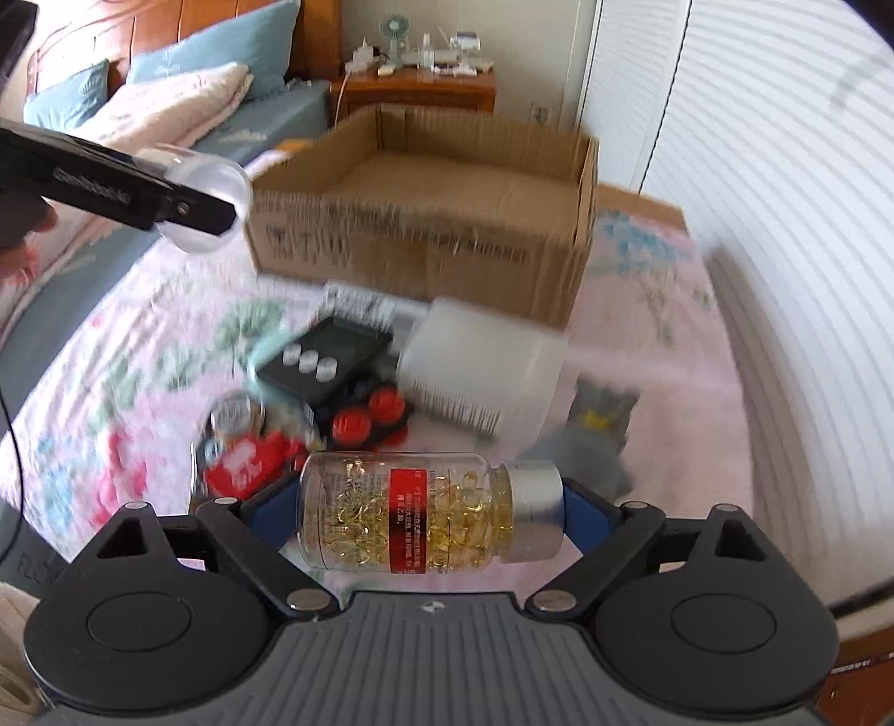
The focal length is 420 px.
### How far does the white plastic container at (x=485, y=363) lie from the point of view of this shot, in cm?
The camera is 21.7 cm from the white plastic container at (x=485, y=363).

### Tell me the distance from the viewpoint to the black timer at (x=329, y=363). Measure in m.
It's 0.217 m away.

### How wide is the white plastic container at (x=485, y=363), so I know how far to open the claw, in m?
My estimate is 0.082 m.

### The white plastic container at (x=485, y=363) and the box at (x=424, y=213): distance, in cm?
Best guess: 9.7 cm.

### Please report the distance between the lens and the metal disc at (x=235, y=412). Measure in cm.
About 23.0 cm.

